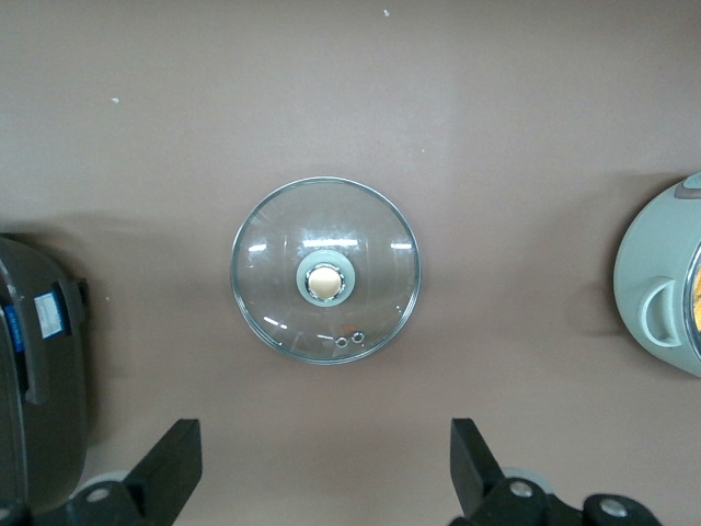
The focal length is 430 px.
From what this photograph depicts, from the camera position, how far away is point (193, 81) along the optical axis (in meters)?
0.501

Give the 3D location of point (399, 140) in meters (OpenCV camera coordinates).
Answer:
(0.055, -0.155, 0.516)

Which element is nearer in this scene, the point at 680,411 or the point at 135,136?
the point at 135,136

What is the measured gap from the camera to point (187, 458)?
0.459 ft

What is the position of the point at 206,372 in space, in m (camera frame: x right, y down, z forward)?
(-0.194, 0.137, 0.557)

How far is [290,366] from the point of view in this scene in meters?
0.558

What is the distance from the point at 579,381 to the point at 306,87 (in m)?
0.522

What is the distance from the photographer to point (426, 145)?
20.39 inches

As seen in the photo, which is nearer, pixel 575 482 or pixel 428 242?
pixel 428 242

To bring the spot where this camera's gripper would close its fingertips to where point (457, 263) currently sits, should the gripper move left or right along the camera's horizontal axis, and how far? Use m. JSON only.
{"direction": "right", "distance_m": 0.142}

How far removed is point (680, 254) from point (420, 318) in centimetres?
28.7

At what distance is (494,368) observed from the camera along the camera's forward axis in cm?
56.4

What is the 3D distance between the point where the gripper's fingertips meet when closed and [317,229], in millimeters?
384

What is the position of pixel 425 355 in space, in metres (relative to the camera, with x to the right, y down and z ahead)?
(0.094, 0.116, 0.559)

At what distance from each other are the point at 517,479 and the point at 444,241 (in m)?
0.444

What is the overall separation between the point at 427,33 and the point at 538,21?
0.132m

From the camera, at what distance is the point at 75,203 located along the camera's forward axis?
1.708ft

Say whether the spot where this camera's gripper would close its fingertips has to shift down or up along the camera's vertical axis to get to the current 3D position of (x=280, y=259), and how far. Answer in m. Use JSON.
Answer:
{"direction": "up", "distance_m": 0.073}

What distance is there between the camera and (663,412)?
57.8 cm

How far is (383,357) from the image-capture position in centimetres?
55.9

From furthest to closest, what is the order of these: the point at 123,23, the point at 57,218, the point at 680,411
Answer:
the point at 680,411, the point at 57,218, the point at 123,23

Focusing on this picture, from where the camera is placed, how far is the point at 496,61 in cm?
50.5

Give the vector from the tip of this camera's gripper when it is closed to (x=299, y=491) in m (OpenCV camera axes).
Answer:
(-0.065, 0.248, 0.421)

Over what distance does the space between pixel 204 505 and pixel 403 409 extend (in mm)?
310

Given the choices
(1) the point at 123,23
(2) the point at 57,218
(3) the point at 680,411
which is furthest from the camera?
(3) the point at 680,411

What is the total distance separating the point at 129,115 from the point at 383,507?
2.007ft

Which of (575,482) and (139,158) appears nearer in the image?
(139,158)
